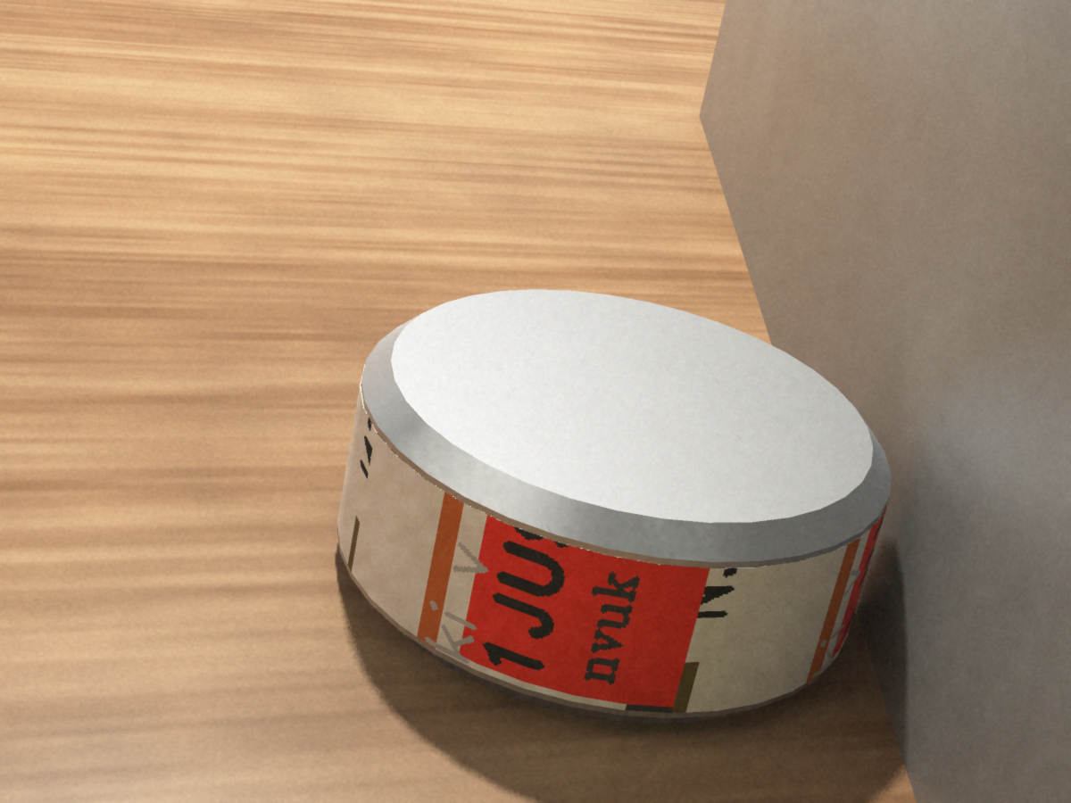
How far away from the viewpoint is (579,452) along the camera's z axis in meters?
0.29

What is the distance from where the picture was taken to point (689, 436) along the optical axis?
11.78 inches

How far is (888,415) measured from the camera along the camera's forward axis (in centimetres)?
33.1

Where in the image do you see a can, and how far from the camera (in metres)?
[609, 504], 0.275 metres

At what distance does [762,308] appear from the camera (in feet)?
1.45

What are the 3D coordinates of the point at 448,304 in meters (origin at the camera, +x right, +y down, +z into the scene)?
(-0.014, -0.016, 0.326)

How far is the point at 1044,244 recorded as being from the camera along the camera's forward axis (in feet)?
0.88

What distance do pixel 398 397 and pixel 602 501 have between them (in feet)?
0.12

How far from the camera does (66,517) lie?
312mm

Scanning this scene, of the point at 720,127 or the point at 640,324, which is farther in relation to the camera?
the point at 720,127

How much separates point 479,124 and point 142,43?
9.4 centimetres

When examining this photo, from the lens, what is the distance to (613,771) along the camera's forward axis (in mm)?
279

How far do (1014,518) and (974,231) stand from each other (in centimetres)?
5.5

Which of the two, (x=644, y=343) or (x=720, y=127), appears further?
(x=720, y=127)

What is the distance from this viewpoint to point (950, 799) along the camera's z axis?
27.2cm

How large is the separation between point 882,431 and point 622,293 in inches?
4.53

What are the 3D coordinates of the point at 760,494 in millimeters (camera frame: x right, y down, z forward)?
(33, 14, 287)

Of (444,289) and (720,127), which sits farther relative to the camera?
(720,127)
